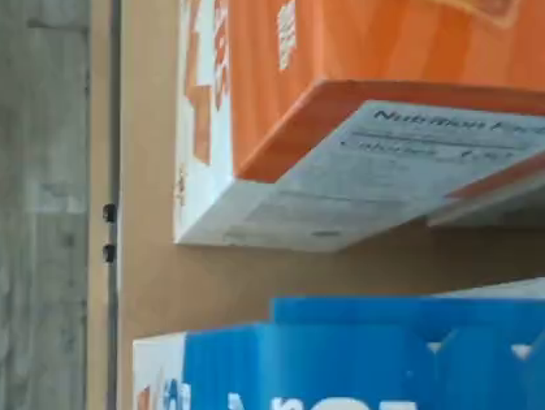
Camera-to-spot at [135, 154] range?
About 34.2 cm from the camera.
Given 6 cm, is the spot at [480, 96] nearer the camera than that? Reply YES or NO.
NO
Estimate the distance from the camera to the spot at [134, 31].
Looks like 35.2 cm.
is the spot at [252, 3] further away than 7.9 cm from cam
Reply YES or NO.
YES
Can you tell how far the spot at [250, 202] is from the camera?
Depth: 24.4 cm.
